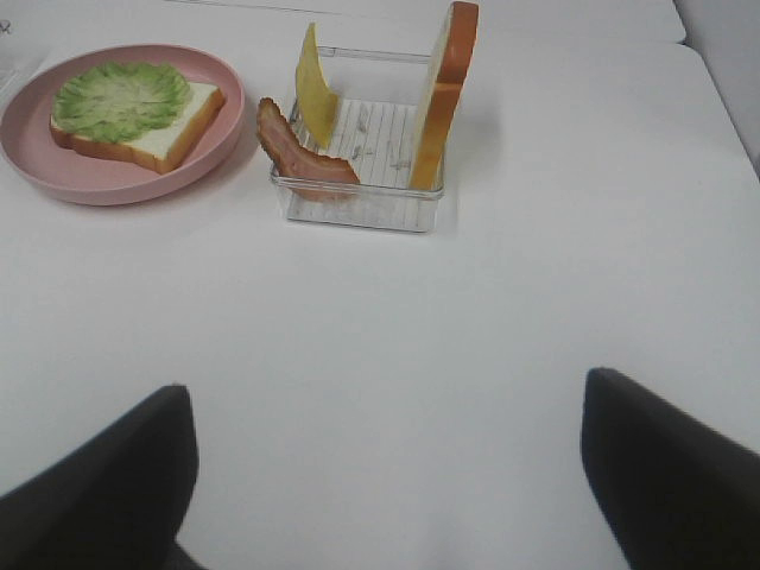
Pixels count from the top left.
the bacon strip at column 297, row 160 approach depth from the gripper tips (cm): 37.0
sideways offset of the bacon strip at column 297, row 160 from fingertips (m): left: 0.058
